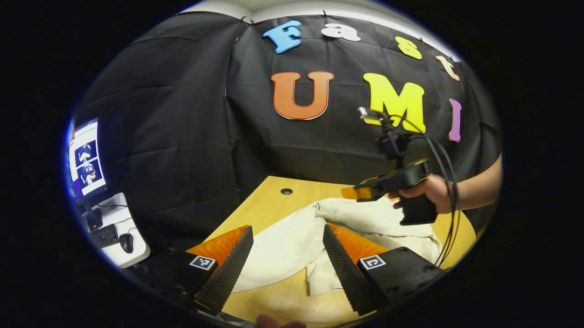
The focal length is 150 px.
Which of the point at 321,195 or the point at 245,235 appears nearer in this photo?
the point at 245,235

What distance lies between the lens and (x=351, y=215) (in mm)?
371

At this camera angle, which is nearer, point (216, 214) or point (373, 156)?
point (373, 156)

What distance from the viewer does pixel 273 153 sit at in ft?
2.318

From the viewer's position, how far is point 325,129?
61.0cm

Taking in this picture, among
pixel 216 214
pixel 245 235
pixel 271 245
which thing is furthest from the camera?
pixel 216 214

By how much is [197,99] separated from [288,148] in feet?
1.775

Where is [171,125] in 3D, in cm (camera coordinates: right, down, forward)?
(-53.7, -20.9, 46.2)

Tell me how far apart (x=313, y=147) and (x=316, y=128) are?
0.327ft

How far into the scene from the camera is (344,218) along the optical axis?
357 millimetres

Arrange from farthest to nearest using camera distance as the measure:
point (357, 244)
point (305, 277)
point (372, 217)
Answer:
point (372, 217) → point (305, 277) → point (357, 244)

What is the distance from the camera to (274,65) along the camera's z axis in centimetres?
56.4

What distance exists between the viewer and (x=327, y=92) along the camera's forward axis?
558 mm

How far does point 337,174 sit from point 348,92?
17.25 inches

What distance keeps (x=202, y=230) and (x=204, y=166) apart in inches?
18.42

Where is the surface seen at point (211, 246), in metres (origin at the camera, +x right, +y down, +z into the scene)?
(-0.063, 0.071, 0.085)

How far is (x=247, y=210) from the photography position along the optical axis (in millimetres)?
450

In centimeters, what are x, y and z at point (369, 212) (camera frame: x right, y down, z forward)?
(24.6, 16.3, 39.4)

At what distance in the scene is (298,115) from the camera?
62.2 cm

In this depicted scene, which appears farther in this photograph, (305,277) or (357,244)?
(305,277)

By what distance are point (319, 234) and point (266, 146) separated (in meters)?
0.527

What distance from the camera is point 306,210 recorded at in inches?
17.03

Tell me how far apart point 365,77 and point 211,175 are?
0.938 meters
